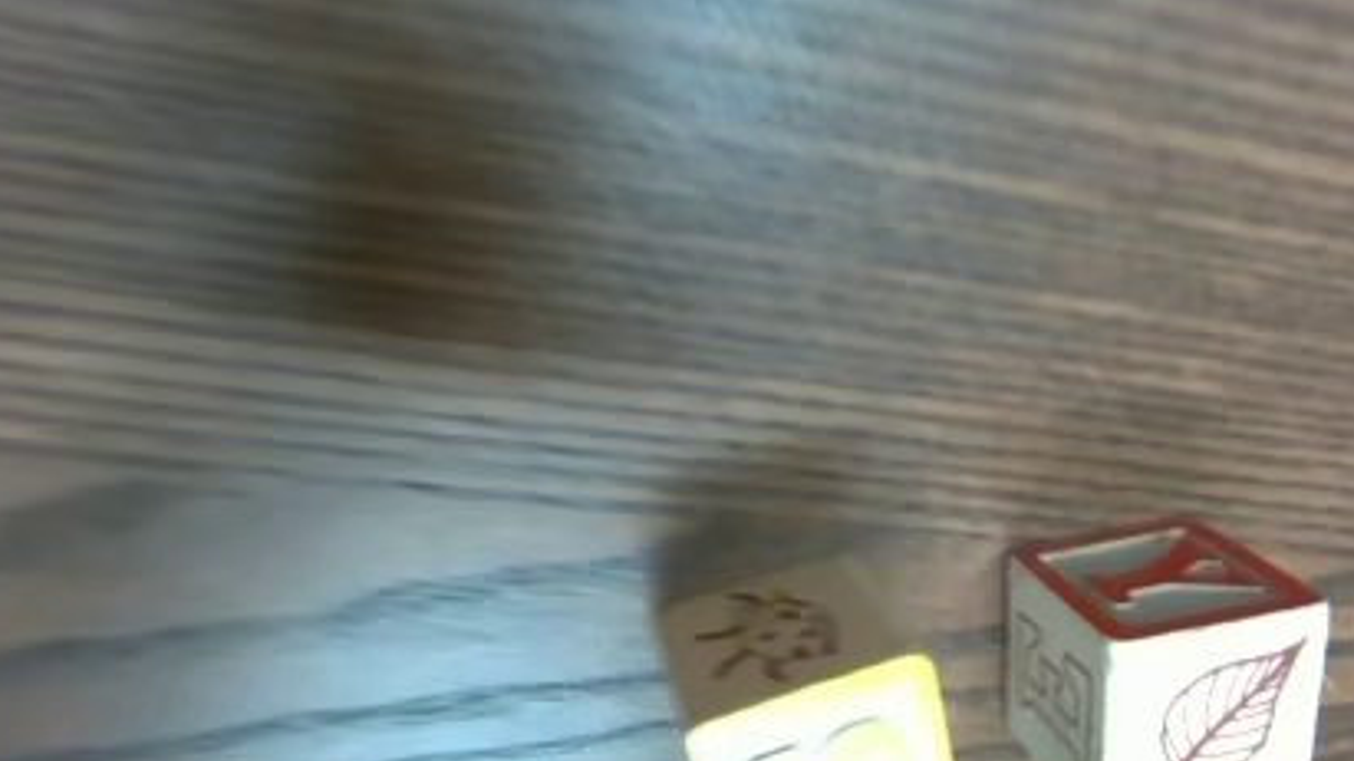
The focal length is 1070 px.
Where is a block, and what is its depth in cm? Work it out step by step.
Pixel: (1167, 630)
Edges: (1009, 681), (1319, 681)
Size in pixels = 1319 − 1009 = 310 px
Real size ≈ 4.0 cm
Depth = focal length × real size / size in pixels = 1070 × 4.0 / 310 = 13.8 cm
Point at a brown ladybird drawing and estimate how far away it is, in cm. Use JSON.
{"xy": [779, 634], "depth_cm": 13.3}
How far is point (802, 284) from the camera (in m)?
0.137
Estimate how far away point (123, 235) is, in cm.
12.2
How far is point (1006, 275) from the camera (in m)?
0.141
